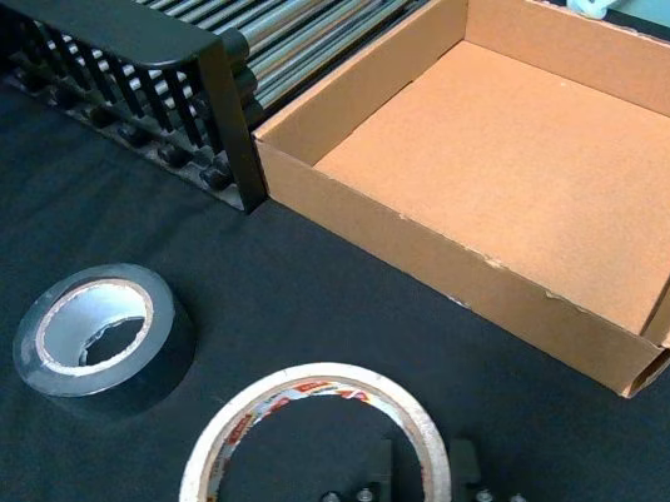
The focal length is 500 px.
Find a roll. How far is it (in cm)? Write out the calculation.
Position in the image: (104, 343)
Endpoints: (59, 281), (148, 407)
Size in the image = √((148 - 59)² + (407 - 281)²) = 154 px
True size ≈ 6.4 cm
Depth = focal length × true size / size in the image = 500 × 6.4 / 154 = 20.8 cm
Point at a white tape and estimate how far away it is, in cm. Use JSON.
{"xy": [291, 384], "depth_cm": 19.5}
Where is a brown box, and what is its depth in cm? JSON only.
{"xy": [552, 163], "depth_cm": 27.5}
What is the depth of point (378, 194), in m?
0.26
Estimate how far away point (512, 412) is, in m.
0.20
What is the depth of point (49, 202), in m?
0.26
